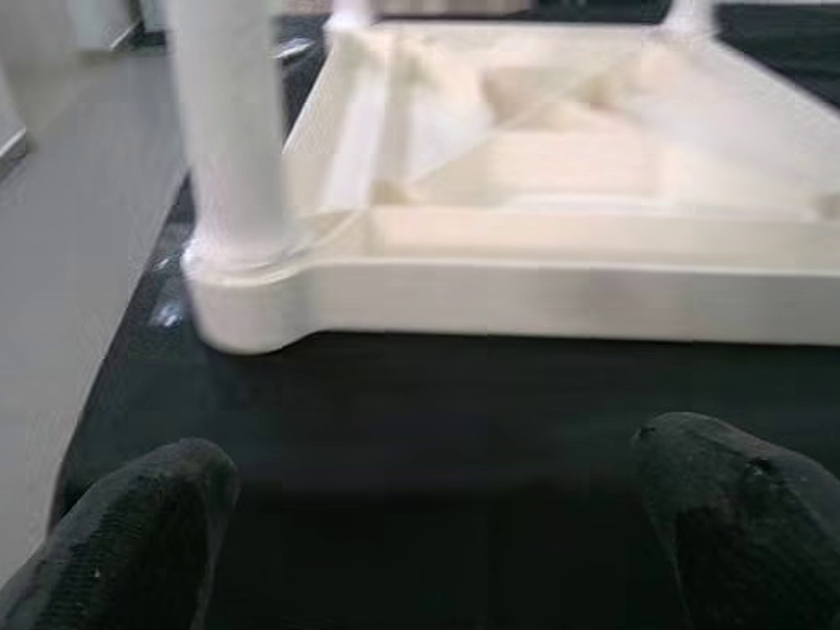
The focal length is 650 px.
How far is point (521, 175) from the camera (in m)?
0.386
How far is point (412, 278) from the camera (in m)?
0.249
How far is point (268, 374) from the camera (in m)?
0.246
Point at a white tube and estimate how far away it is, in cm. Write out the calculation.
Location: (226, 71)
Opposite edges: (184, 137), (281, 129)
Size in pixels = √((281 − 184)² + (137 − 129)²) = 97 px
Real size ≈ 3.5 cm
Distance = focal length × real size ÷ size in pixels = 650 × 3.5 ÷ 97 = 23.5 cm
